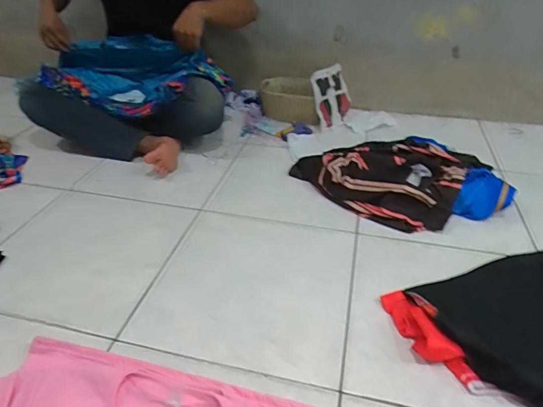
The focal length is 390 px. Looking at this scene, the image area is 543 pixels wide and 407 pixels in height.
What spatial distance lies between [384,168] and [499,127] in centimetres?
77.6

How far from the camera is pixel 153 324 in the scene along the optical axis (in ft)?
2.355

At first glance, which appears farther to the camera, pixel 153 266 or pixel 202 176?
pixel 202 176

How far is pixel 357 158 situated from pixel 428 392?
66.4 centimetres

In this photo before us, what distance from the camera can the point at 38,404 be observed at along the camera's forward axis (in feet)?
1.908

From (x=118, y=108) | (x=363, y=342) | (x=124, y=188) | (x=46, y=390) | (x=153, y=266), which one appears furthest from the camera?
(x=118, y=108)

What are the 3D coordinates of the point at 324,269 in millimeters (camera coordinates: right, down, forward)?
(112, 139, 820)

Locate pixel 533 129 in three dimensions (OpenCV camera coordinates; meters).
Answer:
(1.041, -0.294, 1.545)

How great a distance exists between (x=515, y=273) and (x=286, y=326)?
1.527ft

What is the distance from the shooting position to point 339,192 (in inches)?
41.66

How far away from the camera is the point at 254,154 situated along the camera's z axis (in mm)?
1302

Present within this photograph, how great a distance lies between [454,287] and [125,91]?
1.194 meters

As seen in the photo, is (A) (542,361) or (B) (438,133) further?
(B) (438,133)

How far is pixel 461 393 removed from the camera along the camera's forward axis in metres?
0.610

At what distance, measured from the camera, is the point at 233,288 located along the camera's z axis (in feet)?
2.534

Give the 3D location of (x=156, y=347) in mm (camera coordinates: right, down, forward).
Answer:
(-202, 253, 681)

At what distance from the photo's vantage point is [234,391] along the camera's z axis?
1.945 feet

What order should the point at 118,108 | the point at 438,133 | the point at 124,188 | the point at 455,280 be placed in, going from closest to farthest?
1. the point at 455,280
2. the point at 124,188
3. the point at 118,108
4. the point at 438,133

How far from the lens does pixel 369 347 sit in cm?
68.3

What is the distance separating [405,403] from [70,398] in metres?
0.511

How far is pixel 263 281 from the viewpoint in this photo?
0.787 meters

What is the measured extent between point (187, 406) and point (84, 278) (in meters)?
0.421

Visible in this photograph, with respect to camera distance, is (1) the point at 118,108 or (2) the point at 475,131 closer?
(1) the point at 118,108
